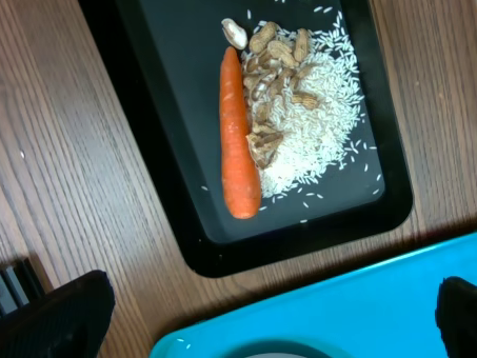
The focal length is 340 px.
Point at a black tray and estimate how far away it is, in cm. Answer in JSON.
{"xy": [154, 17], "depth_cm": 26.7}
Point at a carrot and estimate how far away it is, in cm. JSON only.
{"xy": [240, 178], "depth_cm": 26.8}
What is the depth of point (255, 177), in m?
0.27
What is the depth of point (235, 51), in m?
0.27
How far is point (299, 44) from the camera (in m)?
0.26
